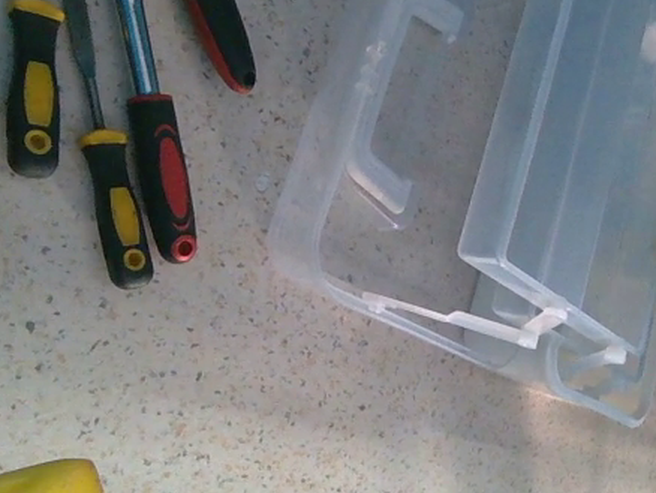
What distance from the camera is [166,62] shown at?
0.253 meters

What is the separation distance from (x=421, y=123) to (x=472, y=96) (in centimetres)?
5.4

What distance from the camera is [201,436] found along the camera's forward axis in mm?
265

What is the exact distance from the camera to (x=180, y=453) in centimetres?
25.9

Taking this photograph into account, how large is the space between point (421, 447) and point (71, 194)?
0.815ft

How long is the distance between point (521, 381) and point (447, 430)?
81mm

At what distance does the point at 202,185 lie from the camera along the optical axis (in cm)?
26.4

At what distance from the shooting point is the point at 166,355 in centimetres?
25.5

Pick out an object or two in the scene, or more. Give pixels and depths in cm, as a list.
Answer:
- red-and-black-handled ratchet [158,170]: 23.4 cm

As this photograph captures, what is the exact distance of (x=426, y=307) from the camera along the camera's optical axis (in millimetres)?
356

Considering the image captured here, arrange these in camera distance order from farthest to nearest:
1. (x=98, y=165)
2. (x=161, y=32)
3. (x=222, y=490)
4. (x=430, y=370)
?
(x=430, y=370), (x=222, y=490), (x=161, y=32), (x=98, y=165)

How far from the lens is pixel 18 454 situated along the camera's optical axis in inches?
8.64

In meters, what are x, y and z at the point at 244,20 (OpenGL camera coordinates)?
(-0.038, 0.103, -0.276)

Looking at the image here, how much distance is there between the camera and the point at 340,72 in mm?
311

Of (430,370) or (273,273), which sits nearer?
(273,273)

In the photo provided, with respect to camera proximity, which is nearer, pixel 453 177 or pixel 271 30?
pixel 271 30

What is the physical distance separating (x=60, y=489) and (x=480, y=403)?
349 millimetres

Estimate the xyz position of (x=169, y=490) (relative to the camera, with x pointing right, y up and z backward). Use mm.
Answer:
(-70, -108, -256)
